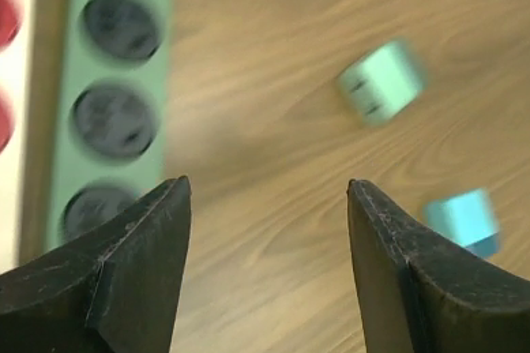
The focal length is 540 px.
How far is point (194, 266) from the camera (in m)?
0.27
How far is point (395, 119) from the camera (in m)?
0.37
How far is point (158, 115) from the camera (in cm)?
24.4
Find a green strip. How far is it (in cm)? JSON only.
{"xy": [120, 27], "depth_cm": 24.2}
